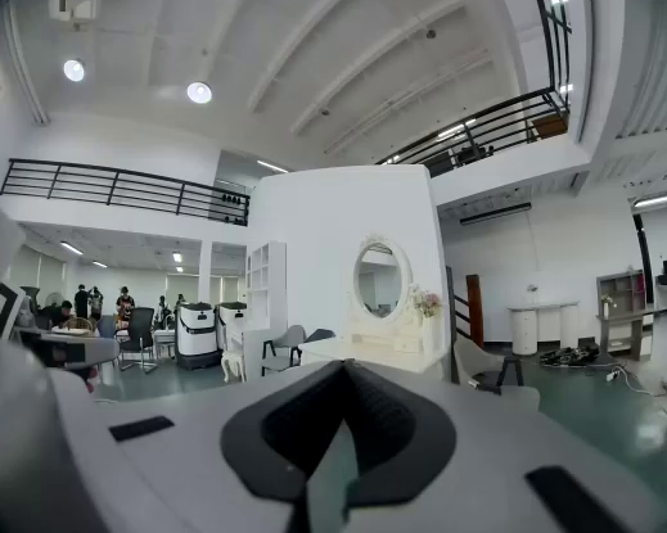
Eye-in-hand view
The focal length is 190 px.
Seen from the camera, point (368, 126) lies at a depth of 5.08 m.
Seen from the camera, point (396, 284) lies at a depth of 1.37 m.
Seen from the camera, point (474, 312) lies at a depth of 2.13 m.
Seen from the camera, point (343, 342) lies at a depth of 1.50 m.
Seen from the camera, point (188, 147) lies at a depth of 3.66 m.
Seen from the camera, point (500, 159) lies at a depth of 1.91 m.
